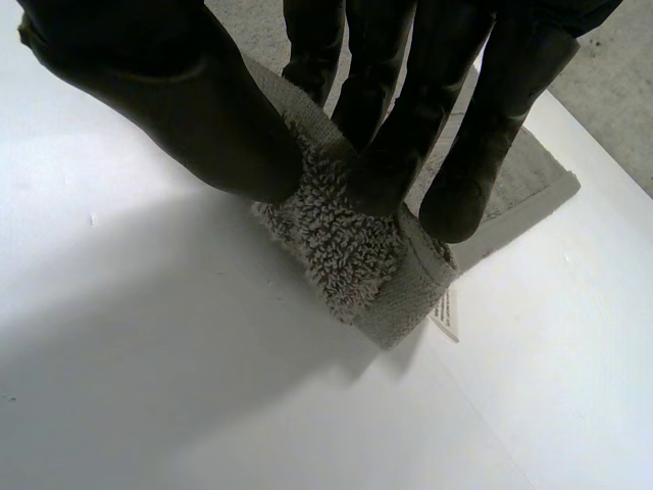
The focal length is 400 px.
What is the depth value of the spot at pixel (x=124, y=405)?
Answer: Maybe 113 millimetres.
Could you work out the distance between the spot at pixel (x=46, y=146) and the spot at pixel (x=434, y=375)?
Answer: 178 millimetres or so.
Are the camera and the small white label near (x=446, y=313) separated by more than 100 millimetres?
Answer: yes
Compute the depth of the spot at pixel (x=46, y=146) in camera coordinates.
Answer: It's 143 millimetres away.
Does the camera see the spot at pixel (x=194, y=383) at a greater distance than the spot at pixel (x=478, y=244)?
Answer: no
